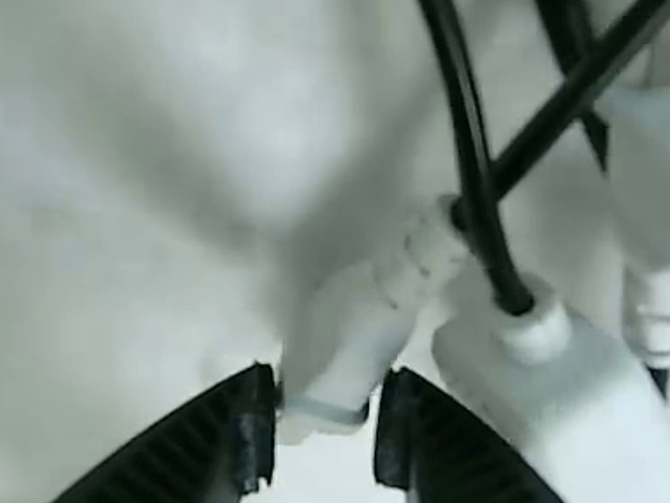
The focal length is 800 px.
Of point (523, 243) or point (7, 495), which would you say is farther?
point (7, 495)

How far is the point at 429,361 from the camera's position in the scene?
14.0 cm

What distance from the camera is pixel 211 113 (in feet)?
0.36

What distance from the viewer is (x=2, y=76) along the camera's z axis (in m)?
0.11

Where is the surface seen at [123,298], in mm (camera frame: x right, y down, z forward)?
(-37, 8, 137)

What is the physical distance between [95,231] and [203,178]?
0.02 m

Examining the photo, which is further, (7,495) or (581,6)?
(7,495)

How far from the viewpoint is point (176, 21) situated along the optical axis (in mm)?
102

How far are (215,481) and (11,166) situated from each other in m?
0.06

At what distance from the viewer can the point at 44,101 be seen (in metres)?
0.11

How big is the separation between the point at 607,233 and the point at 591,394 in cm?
2.5

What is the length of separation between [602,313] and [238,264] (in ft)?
0.19

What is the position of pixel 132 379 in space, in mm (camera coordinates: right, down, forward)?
(-39, 25, 152)

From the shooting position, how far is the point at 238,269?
130 millimetres

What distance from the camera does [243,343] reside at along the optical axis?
142 mm

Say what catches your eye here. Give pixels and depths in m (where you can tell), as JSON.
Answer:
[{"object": "white plug", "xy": [357, 317]}, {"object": "white block", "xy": [577, 405], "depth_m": 0.106}]

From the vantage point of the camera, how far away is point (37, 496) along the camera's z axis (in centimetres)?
18.7

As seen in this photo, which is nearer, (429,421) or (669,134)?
(669,134)
